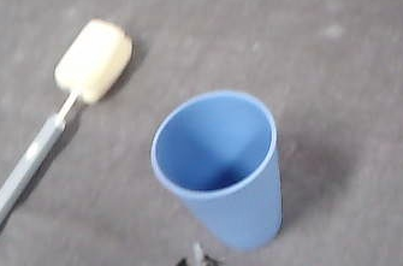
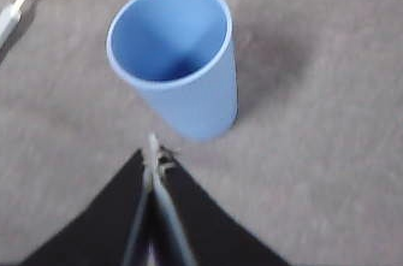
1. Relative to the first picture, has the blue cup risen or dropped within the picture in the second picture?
risen
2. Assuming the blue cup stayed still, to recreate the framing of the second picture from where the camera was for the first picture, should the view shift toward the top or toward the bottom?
toward the bottom
